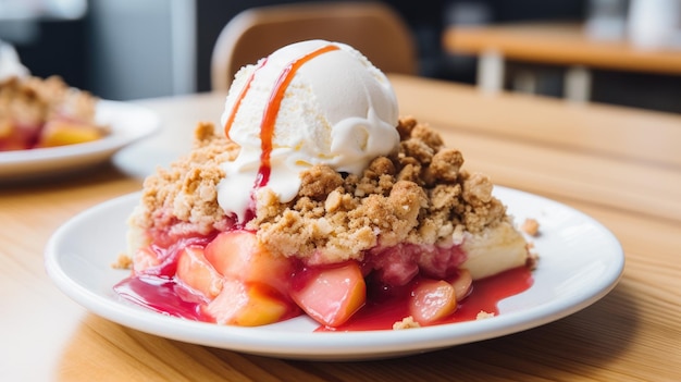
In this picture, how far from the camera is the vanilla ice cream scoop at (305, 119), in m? The depth is 0.486 metres.
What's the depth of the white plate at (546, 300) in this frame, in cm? Looks like 45.7 centimetres.
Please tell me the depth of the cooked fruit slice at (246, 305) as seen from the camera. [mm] I'd estimate 443 millimetres.
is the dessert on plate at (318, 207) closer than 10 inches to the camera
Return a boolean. False
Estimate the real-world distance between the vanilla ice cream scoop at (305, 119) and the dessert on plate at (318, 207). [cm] Roughly 3.9 centimetres in a straight line.
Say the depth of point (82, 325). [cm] 46.0 centimetres from the camera.
